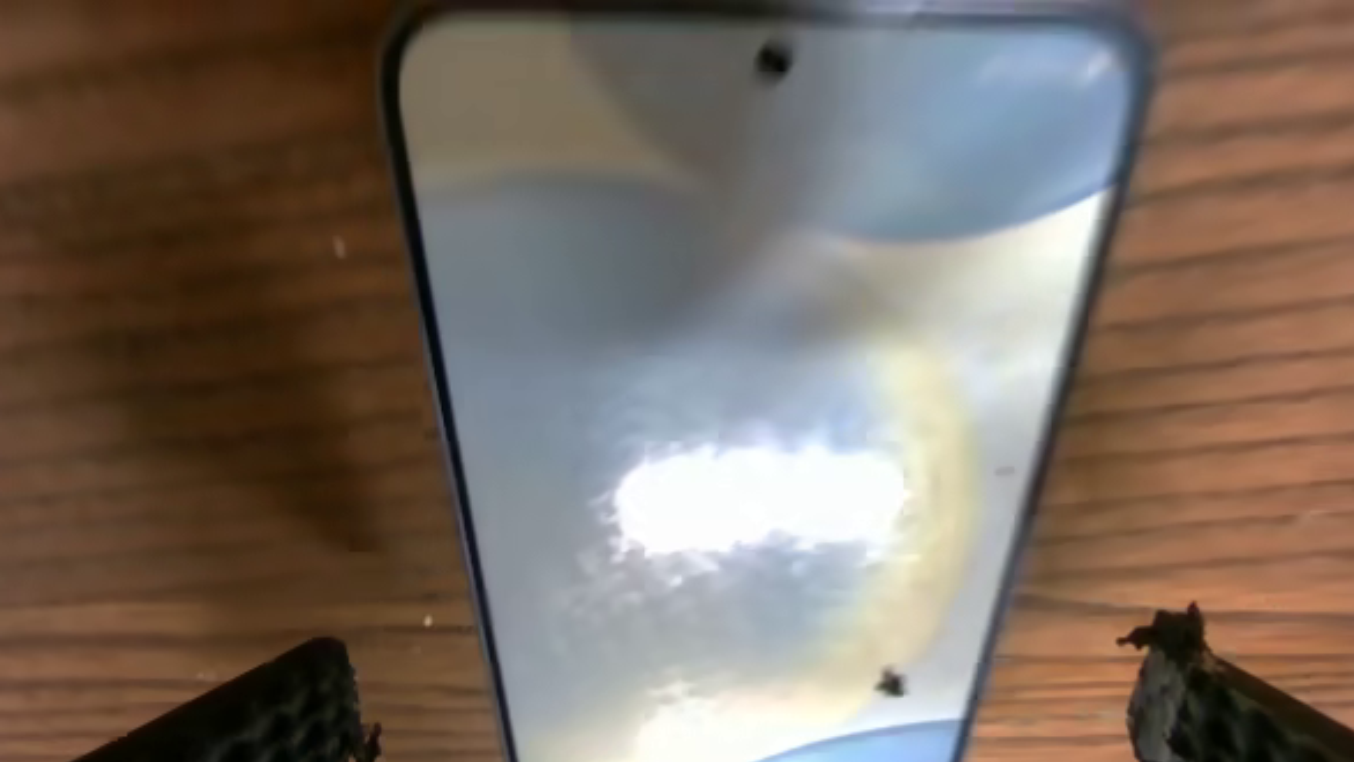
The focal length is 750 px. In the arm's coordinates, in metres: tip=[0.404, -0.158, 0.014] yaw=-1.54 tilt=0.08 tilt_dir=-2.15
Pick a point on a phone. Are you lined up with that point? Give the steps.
Phone: pixel (756, 208)
Spot straight below the gripper: (707, 592)
Gap right in the image ≈ 0.006 m
Gap up in the image ≈ 0.056 m
Image right, in the arm's axes = (cos(yaw), sin(yaw)) = (cos(-1.54), sin(-1.54)) = (0.031, -1.000)
Image up, in the arm's axes = (-sin(yaw), cos(yaw)) = (1.000, 0.031)
Move = gap right × image right + gap up × image up = 0.006 × (0.031, -1.000) + 0.056 × (1.000, 0.031) = (0.056, -0.004) m
New position = tip + move = (0.404, -0.158) + (0.056, -0.004) = (0.460, -0.162) m
Distance to move = √(0.056² + (-0.004)²) = 0.056 m
Lined up (within 0.02 m)? 0.056 ≥ 0.02, so no
